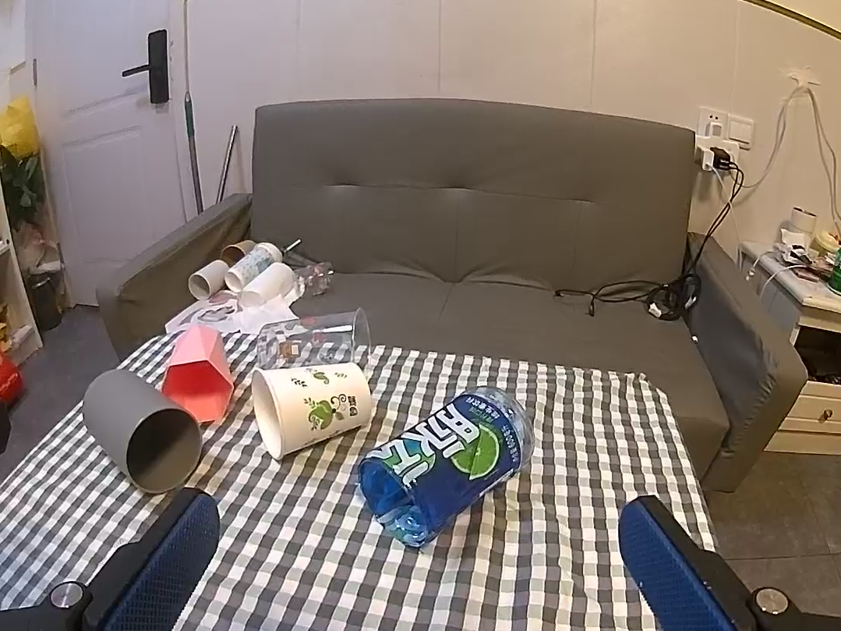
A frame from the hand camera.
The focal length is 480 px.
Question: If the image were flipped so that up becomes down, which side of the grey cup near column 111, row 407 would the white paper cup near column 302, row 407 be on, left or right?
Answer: right

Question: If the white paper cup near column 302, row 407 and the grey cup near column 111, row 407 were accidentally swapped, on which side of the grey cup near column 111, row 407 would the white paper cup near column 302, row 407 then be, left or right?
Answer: left

